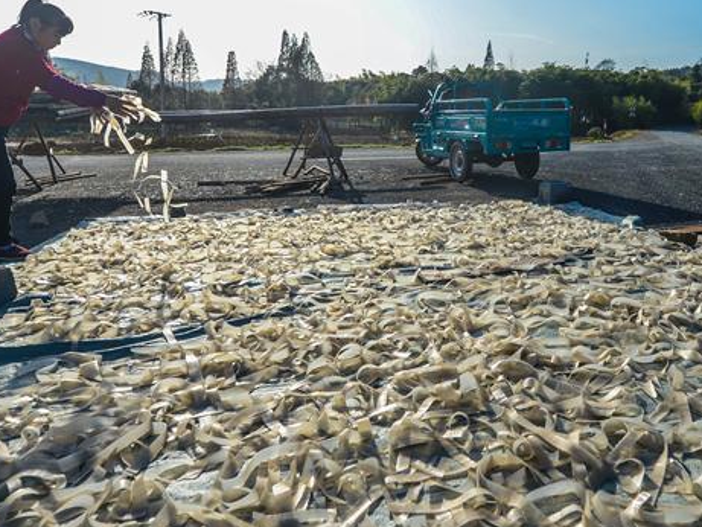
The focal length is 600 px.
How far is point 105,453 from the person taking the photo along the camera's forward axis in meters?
2.54

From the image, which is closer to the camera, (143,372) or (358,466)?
(358,466)

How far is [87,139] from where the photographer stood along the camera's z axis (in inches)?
990

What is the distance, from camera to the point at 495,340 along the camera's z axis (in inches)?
131

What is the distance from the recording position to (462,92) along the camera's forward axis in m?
12.4

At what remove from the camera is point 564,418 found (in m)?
2.55

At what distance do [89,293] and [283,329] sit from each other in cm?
183

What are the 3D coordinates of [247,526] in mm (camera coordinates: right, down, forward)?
(-306, 829, 2076)

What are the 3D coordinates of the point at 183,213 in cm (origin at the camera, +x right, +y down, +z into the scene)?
(-208, -68, 811)

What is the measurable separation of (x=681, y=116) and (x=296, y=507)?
3954cm

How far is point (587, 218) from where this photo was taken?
6.91m

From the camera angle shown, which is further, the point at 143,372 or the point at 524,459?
the point at 143,372

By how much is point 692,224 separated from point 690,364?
14.2 ft

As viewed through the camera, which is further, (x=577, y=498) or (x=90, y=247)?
(x=90, y=247)

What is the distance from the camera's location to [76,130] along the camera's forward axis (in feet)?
93.6

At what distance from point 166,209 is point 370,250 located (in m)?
2.56

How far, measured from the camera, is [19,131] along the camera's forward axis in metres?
25.1

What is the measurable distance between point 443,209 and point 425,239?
2.04m

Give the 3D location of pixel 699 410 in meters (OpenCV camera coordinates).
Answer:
(1.54, 0.65, 2.48)

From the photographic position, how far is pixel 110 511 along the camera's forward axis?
2.26m

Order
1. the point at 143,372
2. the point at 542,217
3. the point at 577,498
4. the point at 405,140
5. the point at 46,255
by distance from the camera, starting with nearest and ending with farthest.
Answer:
the point at 577,498
the point at 143,372
the point at 46,255
the point at 542,217
the point at 405,140

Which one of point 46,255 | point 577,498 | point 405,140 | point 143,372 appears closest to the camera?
point 577,498

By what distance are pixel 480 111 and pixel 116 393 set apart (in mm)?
8007
